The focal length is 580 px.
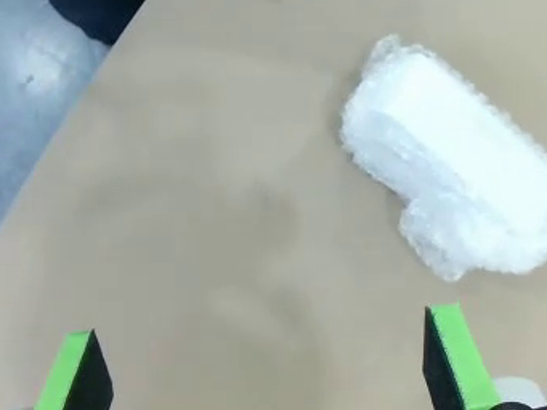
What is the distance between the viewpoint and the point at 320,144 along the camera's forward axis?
1.293 ft

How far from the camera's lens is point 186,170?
0.387 m

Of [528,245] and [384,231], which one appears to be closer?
[528,245]

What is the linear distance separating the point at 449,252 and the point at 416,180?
5.4 cm

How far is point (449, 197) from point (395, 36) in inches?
5.25

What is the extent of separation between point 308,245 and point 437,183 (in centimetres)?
10.6

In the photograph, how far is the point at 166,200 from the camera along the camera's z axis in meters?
0.387

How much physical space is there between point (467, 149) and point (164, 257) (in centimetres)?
20.7

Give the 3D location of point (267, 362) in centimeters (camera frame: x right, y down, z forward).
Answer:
(-0.4, 11.0, 39.8)

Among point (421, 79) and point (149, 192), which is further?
point (149, 192)

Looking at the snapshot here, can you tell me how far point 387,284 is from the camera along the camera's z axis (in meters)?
0.403

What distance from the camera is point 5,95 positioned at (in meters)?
1.269

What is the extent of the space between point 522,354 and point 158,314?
0.275 m

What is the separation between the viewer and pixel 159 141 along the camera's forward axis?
0.385m

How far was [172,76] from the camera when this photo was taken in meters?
0.383

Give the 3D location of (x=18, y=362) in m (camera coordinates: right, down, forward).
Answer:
(-0.182, 0.116, 0.382)

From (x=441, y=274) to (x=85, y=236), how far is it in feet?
0.788

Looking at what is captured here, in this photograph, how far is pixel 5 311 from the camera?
38.0 centimetres

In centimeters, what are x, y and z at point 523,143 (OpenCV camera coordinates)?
(15.2, -3.6, 33.0)

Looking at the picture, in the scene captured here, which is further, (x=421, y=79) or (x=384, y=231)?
(x=384, y=231)

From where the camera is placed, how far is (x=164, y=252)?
38.8cm
